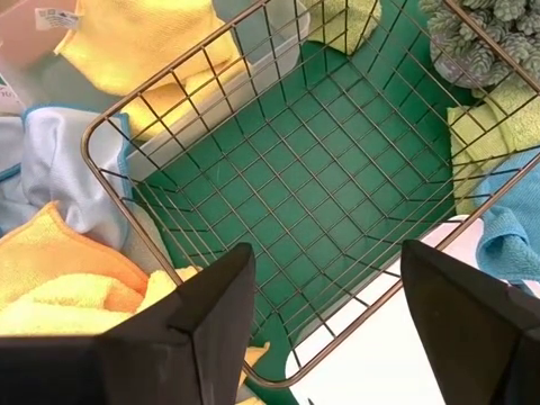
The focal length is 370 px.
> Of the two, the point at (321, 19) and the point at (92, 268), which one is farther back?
the point at (321, 19)
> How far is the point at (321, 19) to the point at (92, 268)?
33.0 cm
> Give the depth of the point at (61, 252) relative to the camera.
30.5 cm
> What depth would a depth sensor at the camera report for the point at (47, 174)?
30.9 cm
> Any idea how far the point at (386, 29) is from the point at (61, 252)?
39.3 cm
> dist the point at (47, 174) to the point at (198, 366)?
30.5 cm
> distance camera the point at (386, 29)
40.0 cm
